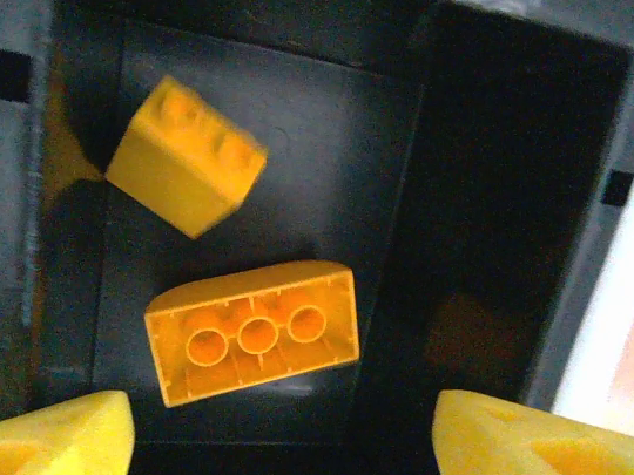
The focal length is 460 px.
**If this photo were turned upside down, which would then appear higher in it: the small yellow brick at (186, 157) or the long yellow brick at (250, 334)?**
the long yellow brick

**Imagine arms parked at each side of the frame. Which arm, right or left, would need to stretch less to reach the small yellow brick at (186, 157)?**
left

